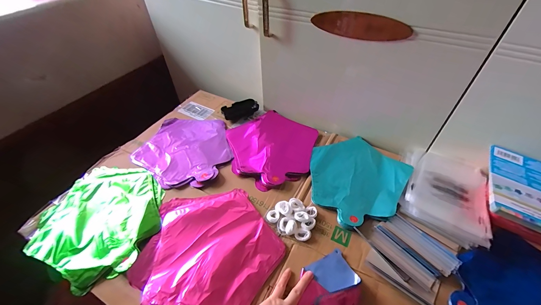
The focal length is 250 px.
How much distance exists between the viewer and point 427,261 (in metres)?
0.425

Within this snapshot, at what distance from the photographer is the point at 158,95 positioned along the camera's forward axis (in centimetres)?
122.8

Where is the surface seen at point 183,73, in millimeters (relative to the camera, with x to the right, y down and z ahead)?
(-412, -371, 1165)

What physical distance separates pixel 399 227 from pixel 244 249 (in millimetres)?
298

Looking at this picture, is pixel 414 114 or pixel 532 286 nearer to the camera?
pixel 532 286

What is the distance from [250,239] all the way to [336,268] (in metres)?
0.163

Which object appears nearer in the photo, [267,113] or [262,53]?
[262,53]

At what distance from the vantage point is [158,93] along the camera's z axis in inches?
48.03

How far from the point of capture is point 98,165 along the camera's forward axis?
630 mm

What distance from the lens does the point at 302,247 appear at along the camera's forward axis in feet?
1.536

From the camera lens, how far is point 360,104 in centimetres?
66.5

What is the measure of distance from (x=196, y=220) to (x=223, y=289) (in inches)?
5.77

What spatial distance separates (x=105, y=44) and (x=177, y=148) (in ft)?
2.394

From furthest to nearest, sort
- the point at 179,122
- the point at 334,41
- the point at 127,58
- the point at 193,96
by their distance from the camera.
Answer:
the point at 127,58
the point at 193,96
the point at 179,122
the point at 334,41

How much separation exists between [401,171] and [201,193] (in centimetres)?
46.1

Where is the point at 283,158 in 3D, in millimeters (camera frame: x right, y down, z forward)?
(33, 14, 617)

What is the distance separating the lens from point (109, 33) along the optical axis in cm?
100.5

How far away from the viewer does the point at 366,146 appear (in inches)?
25.66

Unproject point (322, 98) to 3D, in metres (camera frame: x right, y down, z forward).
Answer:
(0.143, -0.147, 0.676)

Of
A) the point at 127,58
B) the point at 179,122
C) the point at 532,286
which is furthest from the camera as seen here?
the point at 127,58

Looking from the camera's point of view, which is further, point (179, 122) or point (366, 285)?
point (179, 122)

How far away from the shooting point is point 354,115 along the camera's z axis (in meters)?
0.676

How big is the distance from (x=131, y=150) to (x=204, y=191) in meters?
0.259
